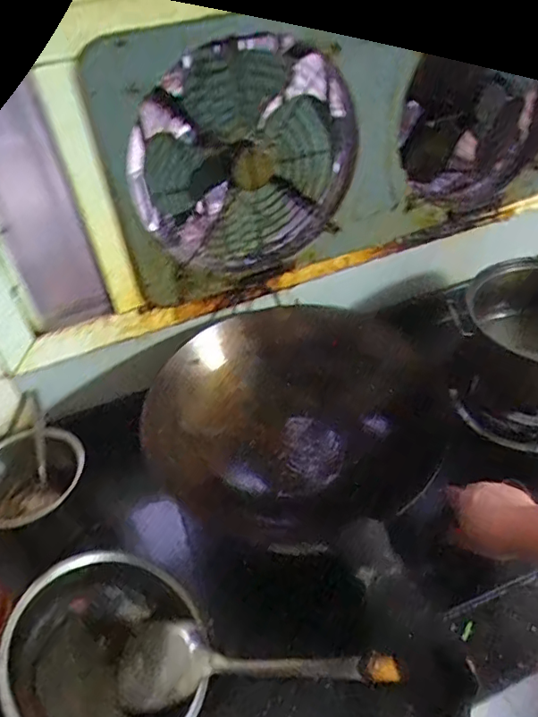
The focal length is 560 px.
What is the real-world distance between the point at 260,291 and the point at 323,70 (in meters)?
0.328

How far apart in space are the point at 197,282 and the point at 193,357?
11.6 cm

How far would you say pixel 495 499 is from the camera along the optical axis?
642 mm

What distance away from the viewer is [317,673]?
62.0cm

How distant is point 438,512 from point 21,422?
60.3 cm

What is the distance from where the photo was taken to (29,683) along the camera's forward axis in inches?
23.02

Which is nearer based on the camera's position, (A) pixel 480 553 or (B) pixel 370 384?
(A) pixel 480 553

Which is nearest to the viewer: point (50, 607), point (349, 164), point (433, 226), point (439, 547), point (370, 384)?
point (50, 607)

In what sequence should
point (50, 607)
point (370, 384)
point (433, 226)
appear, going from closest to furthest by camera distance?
point (50, 607), point (370, 384), point (433, 226)

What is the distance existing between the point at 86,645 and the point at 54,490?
0.907ft

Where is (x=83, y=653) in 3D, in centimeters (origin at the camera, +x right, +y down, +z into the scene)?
(-20.6, 32.8, 62.1)

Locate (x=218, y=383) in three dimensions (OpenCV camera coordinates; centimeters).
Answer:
(-6.9, 3.5, 76.9)

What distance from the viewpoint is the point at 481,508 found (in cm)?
65.3

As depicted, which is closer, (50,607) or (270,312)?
(50,607)

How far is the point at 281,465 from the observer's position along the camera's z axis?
786mm

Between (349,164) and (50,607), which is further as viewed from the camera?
(349,164)

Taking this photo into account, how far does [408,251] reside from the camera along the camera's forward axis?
36.86 inches

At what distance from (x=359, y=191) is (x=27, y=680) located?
29.66 inches

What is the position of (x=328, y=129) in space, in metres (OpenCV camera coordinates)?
(0.080, -0.310, 0.757)

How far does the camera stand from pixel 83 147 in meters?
0.664

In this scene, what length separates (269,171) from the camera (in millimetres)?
771

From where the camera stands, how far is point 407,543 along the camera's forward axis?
69.7 centimetres

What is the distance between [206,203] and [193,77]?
180 mm
